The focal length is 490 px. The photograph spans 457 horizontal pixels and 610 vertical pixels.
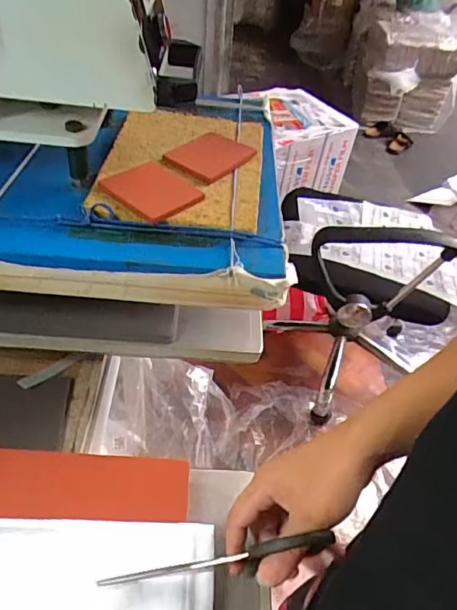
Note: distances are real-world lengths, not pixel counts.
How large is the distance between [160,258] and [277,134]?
123.1 centimetres

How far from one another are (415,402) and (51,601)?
0.314 metres

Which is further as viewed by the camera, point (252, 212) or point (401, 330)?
point (401, 330)

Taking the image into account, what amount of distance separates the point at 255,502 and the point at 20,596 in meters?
0.190

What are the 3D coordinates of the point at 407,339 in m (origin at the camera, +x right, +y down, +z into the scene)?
(0.685, 0.132, 1.875)

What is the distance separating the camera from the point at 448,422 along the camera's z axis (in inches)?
11.33

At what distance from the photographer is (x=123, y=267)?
47.4 centimetres

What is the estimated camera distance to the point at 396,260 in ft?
4.470

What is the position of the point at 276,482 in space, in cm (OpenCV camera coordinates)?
(3.7, 13.7, 37.8)

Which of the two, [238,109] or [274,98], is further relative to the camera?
[274,98]

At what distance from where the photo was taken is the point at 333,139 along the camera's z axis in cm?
164.3

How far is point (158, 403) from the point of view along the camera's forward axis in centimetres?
100.2

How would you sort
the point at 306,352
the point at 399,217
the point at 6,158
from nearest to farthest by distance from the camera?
the point at 6,158
the point at 399,217
the point at 306,352

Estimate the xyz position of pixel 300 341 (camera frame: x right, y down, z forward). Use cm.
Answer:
(27.0, 13.9, 183.9)

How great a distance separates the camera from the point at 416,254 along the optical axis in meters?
1.375

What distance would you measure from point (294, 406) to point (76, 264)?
1.227m

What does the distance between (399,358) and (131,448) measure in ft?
3.548

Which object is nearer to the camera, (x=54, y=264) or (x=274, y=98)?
(x=54, y=264)

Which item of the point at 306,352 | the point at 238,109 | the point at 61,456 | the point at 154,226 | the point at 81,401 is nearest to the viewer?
the point at 61,456

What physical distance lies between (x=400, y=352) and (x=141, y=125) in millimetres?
1463

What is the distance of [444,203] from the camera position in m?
2.024

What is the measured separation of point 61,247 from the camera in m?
0.471

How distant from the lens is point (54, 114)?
491 mm
